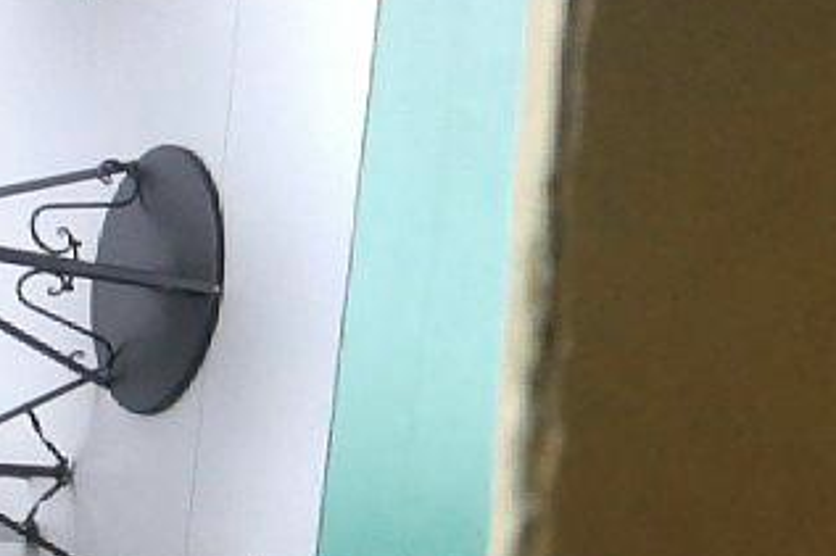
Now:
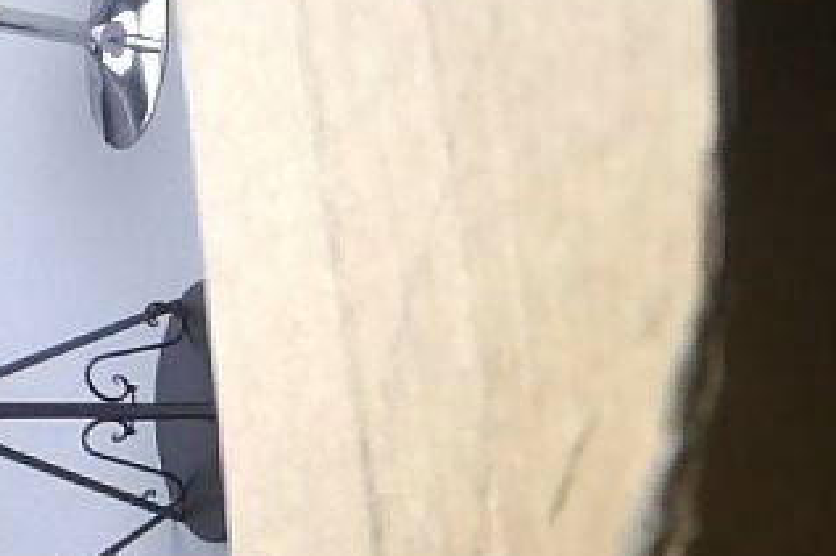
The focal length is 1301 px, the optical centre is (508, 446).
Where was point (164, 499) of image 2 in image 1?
[91, 362]
